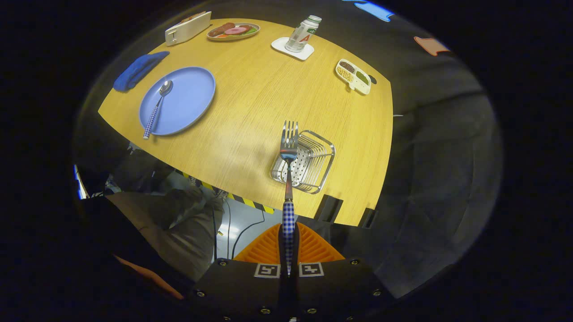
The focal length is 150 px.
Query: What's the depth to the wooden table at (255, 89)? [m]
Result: 0.303 m.
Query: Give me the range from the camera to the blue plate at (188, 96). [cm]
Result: 24.4 cm.
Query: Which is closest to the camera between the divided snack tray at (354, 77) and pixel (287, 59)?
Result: Pixel (287, 59).
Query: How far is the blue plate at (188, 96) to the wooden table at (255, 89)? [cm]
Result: 16.8 cm.
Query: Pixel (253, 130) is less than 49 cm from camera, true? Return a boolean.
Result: True
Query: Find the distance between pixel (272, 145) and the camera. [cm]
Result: 31.8 cm.
